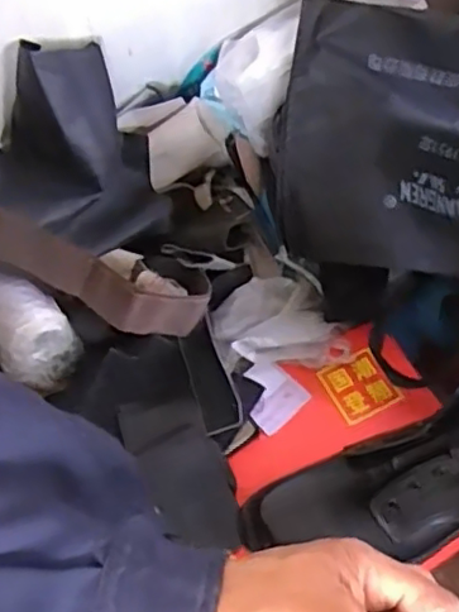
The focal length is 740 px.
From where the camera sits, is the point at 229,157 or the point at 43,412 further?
the point at 229,157

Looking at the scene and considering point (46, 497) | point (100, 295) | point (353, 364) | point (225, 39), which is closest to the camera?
point (46, 497)

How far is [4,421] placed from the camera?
0.32 meters

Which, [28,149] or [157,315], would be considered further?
[28,149]

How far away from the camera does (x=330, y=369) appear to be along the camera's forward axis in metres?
0.73

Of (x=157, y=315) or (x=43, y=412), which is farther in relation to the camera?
(x=157, y=315)

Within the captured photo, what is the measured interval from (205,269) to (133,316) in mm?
98

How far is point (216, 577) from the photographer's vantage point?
0.31m

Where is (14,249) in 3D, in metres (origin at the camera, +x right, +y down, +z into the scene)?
(-0.199, -0.052, 0.680)

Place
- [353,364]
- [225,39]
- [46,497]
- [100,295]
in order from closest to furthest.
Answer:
[46,497] < [100,295] < [353,364] < [225,39]

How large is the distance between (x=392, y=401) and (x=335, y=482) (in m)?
0.14

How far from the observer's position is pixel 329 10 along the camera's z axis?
680 millimetres

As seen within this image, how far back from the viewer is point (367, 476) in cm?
58.9

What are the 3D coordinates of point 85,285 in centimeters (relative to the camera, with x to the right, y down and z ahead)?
(-13.0, -1.9, 66.5)

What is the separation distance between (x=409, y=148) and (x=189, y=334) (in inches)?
10.86

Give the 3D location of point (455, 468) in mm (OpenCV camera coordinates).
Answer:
(173, 124, 572)

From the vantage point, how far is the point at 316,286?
2.516 feet

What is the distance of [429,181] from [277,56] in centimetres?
22.1

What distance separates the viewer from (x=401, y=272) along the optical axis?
667 millimetres

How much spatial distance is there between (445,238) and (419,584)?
408mm

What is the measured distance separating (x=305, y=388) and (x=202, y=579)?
1.360 ft

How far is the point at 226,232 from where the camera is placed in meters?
0.76

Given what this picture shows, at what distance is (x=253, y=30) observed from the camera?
809 mm
